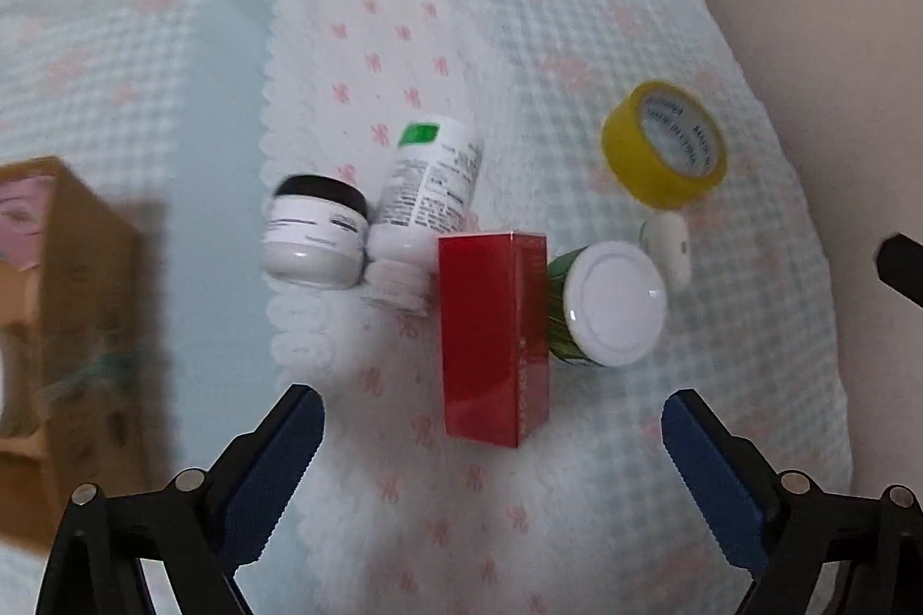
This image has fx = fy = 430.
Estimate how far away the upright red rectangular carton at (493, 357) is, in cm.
19.3
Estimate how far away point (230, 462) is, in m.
0.07
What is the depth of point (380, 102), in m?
0.26
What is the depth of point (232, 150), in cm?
22.2
